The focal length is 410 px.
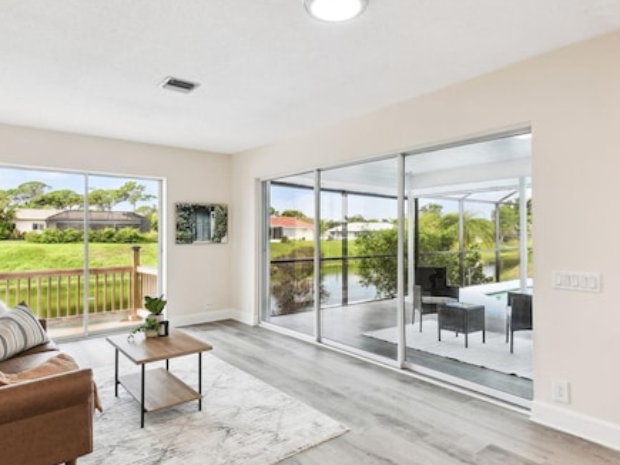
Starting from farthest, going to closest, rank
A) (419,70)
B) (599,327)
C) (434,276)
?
(434,276) → (419,70) → (599,327)

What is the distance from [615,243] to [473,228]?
129 centimetres

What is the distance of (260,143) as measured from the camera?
5.48 metres

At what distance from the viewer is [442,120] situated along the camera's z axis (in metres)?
3.43

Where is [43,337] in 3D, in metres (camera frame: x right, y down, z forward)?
(-2.13, 0.84, 3.25)

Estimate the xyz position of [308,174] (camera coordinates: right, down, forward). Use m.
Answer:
(-0.02, -0.70, 5.04)

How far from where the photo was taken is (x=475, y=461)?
2314mm

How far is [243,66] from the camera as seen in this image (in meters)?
3.00

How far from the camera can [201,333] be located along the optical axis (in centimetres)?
529

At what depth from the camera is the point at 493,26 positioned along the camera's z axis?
2433mm

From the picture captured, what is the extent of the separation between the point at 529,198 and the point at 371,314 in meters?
1.99

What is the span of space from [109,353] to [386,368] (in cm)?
297

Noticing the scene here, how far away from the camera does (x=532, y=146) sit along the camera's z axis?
2894 mm

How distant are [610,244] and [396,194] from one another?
181 cm

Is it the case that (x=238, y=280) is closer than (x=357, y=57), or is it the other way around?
(x=357, y=57)

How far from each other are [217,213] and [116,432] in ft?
12.5

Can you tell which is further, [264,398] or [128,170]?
[128,170]

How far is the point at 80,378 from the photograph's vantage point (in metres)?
2.04

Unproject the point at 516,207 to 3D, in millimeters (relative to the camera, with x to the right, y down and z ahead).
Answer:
(1696, -202, 3376)

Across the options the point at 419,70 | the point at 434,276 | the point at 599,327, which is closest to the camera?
the point at 599,327

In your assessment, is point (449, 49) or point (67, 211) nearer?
point (449, 49)

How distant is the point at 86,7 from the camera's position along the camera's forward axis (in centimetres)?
224

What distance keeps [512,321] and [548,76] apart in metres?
2.02
